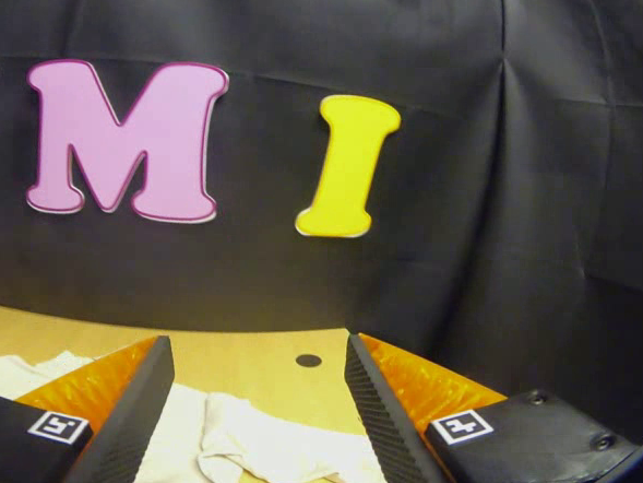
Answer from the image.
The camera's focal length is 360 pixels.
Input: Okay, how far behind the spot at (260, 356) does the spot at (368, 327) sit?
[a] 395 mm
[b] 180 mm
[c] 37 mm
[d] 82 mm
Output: [b]
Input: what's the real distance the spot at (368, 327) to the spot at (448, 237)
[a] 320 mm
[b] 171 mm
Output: [a]
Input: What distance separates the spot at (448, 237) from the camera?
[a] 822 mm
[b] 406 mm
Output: [a]
